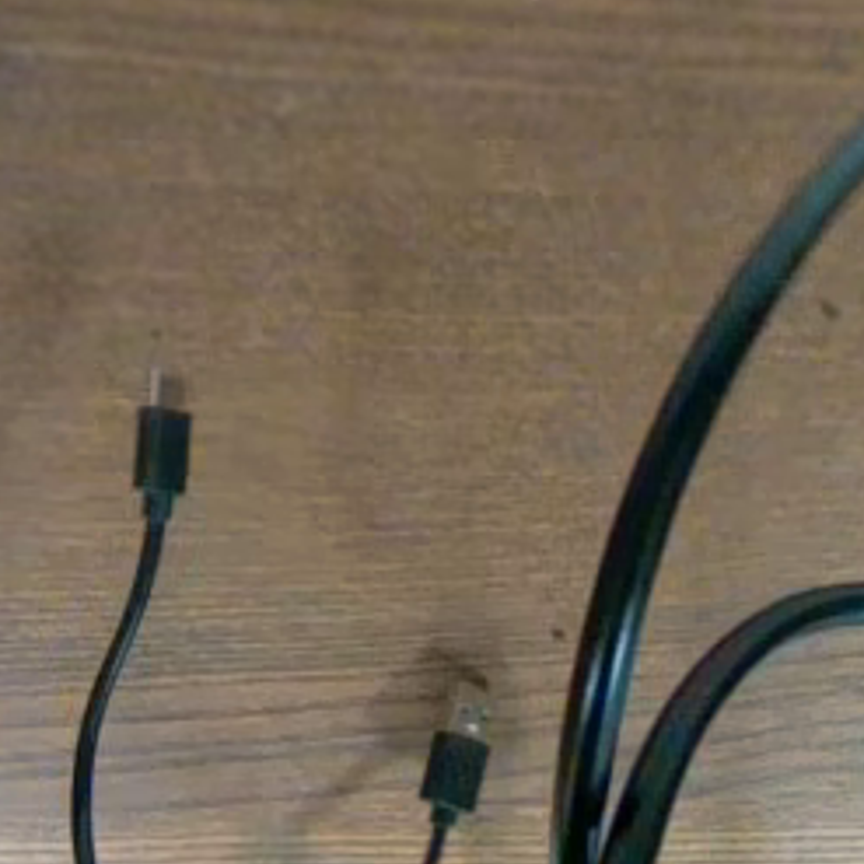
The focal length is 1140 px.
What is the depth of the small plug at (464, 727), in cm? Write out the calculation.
Actual size: about 3.7 cm
Opposite edges: (442, 825), (477, 675)
Size in pixels = sqrt((477 - 442)^2 + (825 - 675)^2) = 154 px
Distance = focal length * actual size / size in pixels = 1140 * 3.7 / 154 = 27.4 cm
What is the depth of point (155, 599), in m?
0.265
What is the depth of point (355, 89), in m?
0.261
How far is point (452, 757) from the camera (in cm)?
27.2
